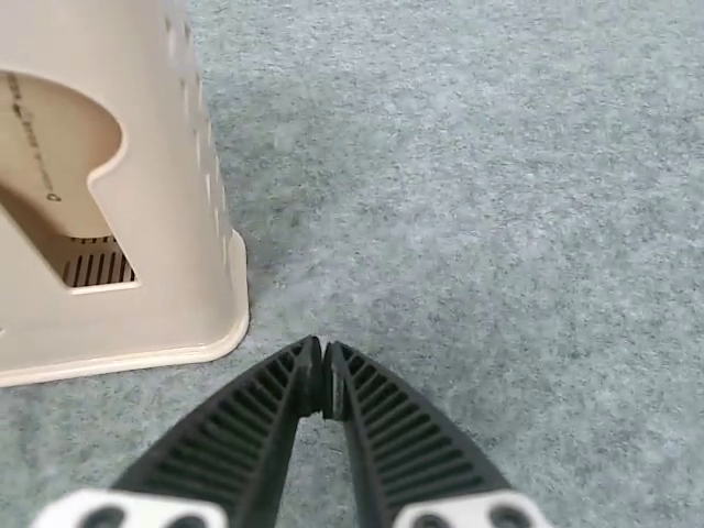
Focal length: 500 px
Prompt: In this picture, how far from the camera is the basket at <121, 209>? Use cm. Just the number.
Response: 12.8

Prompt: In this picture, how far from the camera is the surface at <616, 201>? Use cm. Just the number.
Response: 23.4

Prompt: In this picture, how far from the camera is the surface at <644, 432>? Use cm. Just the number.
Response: 17.8

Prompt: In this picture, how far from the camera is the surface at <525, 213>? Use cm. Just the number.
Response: 23.1

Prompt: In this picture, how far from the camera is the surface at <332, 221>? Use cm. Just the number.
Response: 23.2

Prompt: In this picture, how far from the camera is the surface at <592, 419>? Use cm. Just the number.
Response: 18.0

